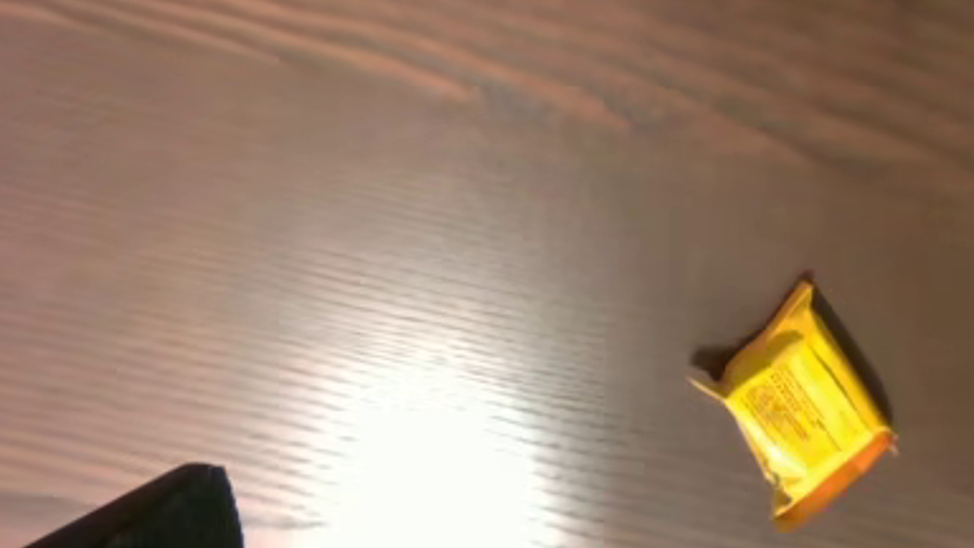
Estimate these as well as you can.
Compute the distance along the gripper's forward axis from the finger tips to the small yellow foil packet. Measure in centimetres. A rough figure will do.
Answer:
18
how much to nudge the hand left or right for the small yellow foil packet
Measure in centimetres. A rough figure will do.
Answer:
right: 7
